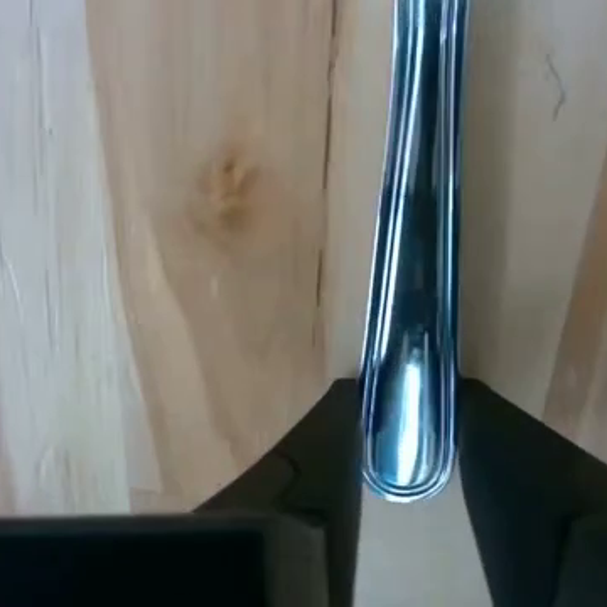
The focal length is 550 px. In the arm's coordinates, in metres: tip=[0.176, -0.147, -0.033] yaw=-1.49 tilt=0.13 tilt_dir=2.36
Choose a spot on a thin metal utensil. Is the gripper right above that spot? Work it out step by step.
Thin metal utensil: at (410, 339)
Spot straight below the gripper: (411, 403)
Gap right in the picture ≈ -0.001 m
Gap up in the picture ≈ 0.017 m
Picture right, in the arm's axes = (cos(yaw), sin(yaw)) = (cos(-1.49), sin(-1.49)) = (0.081, -0.997)
Picture up, in the arm's axes = (-sin(yaw), cos(yaw)) = (0.997, 0.081)
Move = gap right * picture right + gap up * picture up = -0.001 * (0.081, -0.997) + 0.017 * (0.997, 0.081) = (0.017, 0.002) m
New position = tip + move = (0.176, -0.147) + (0.017, 0.002) = (0.193, -0.145) m
Length of the move = sqrt(0.017^2 + 0.002^2) = 0.017 m
Lined up (within 0.02 m)? 0.017 < 0.02, so yes
